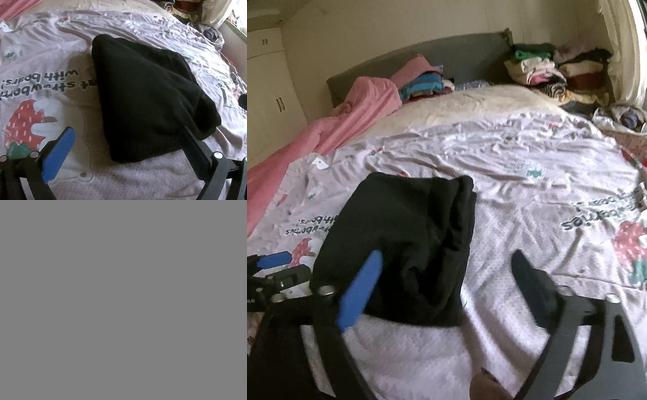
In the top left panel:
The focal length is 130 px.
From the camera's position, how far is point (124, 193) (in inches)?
5.33

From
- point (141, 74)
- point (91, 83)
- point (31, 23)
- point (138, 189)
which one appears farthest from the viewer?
point (31, 23)

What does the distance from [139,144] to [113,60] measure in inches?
5.19

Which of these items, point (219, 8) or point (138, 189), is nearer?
point (138, 189)

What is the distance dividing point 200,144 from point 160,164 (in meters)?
0.109

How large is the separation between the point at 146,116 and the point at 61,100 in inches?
5.61

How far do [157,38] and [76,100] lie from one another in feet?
1.178

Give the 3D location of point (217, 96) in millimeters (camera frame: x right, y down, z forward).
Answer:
(263, -6, 287)

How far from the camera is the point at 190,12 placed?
130.3cm

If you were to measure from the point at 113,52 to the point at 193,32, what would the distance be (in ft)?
2.121

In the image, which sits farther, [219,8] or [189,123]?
[219,8]

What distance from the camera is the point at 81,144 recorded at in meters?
0.167

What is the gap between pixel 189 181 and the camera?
0.493 feet

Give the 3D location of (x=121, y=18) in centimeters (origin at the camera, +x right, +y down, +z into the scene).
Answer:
(-0.9, -35.6, 47.1)

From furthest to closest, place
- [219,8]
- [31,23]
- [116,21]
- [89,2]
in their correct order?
[219,8] > [89,2] > [116,21] > [31,23]

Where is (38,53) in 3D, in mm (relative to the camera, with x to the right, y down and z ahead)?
(-210, -111, 247)

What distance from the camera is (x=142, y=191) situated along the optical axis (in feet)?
0.456

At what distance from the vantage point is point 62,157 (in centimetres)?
8.2

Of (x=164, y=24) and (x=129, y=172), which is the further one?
(x=164, y=24)

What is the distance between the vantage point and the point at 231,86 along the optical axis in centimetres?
34.1

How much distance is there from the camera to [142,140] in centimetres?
13.8

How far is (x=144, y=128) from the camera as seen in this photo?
14.2 cm

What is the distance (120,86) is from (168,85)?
0.074 m
